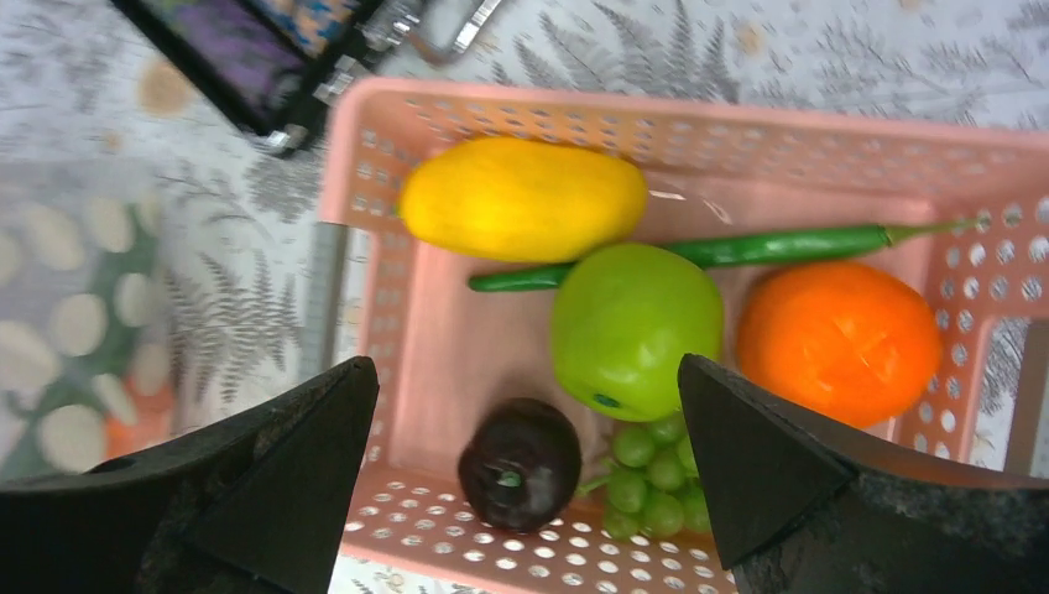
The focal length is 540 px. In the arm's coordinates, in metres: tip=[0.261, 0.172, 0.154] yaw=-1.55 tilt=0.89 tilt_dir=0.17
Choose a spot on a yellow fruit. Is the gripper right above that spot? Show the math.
Yellow fruit: at (511, 198)
Where the gripper would land: (567, 343)
Error right in the image: about -0.025 m
Error up in the image: about 0.066 m
Image right, in the arm's axes = (cos(yaw), sin(yaw)) = (cos(-1.55), sin(-1.55)) = (0.021, -1.000)
Image up, in the arm's axes = (-sin(yaw), cos(yaw)) = (1.000, 0.021)
Move = error right * image right + error up * image up = -0.025 * (0.021, -1.000) + 0.066 * (1.000, 0.021) = (0.065, 0.026) m
New position = tip + move = (0.261, 0.172) + (0.065, 0.026) = (0.326, 0.198) m
Distance to move = sqrt(0.065^2 + 0.026^2) = 0.070 m
Lined up (within 0.02 m)? 0.070 >= 0.02, so no
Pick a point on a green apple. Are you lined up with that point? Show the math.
Green apple: at (638, 312)
Where the gripper would land: (567, 343)
Error right in the image: about 0.031 m
Error up in the image: about 0.014 m
Image right, in the arm's axes = (cos(yaw), sin(yaw)) = (cos(-1.55), sin(-1.55)) = (0.021, -1.000)
Image up, in the arm's axes = (-sin(yaw), cos(yaw)) = (1.000, 0.021)
Move = error right * image right + error up * image up = 0.031 * (0.021, -1.000) + 0.014 * (1.000, 0.021) = (0.015, -0.031) m
New position = tip + move = (0.261, 0.172) + (0.015, -0.031) = (0.276, 0.141) m
Distance to move = sqrt(0.015^2 + (-0.031)^2) = 0.034 m
Lined up (within 0.02 m)? 0.034 >= 0.02, so no
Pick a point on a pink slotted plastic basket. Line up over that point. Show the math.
Pink slotted plastic basket: at (762, 170)
Where the gripper would land: (567, 343)
Error right in the image: about 0.092 m
Error up in the image: about 0.082 m
Image right, in the arm's axes = (cos(yaw), sin(yaw)) = (cos(-1.55), sin(-1.55)) = (0.021, -1.000)
Image up, in the arm's axes = (-sin(yaw), cos(yaw)) = (1.000, 0.021)
Move = error right * image right + error up * image up = 0.092 * (0.021, -1.000) + 0.082 * (1.000, 0.021) = (0.084, -0.090) m
New position = tip + move = (0.261, 0.172) + (0.084, -0.090) = (0.345, 0.082) m
Distance to move = sqrt(0.084^2 + (-0.090)^2) = 0.123 m
Lined up before moving (within 0.02 m)? 0.123 >= 0.02, so no
